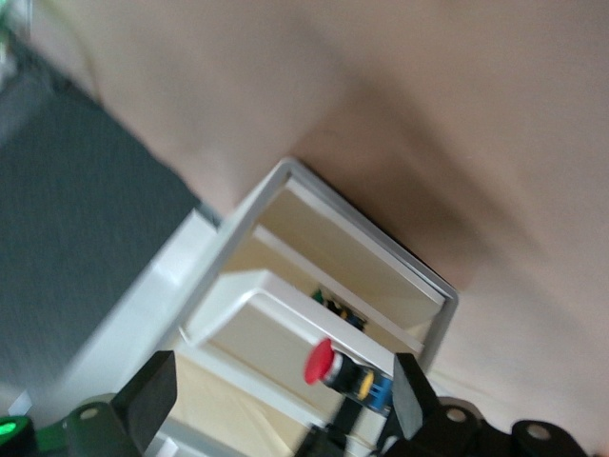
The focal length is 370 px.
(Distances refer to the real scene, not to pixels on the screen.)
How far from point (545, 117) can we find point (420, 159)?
0.327ft

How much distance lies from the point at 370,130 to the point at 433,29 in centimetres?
10.6

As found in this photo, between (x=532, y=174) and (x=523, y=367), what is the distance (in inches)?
17.26

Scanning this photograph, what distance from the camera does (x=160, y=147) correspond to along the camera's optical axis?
25.98 inches

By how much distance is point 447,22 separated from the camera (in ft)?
0.625

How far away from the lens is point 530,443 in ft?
0.302

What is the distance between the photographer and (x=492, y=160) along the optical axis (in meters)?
0.251

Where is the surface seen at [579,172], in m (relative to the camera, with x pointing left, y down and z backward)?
(-0.164, -0.036, -0.221)

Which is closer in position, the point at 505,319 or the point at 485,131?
the point at 485,131

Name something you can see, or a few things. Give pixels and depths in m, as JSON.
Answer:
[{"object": "button", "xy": [343, 370], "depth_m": 0.301}]

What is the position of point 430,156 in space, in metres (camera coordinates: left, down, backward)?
(-0.095, -0.059, -0.284)

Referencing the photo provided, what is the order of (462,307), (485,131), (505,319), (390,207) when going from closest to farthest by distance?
1. (485,131)
2. (390,207)
3. (505,319)
4. (462,307)

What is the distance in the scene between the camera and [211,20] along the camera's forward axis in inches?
11.55

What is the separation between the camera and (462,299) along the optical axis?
47.4cm

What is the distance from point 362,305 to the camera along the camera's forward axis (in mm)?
418

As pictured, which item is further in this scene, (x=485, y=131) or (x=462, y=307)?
(x=462, y=307)

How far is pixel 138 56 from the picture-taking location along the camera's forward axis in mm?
417
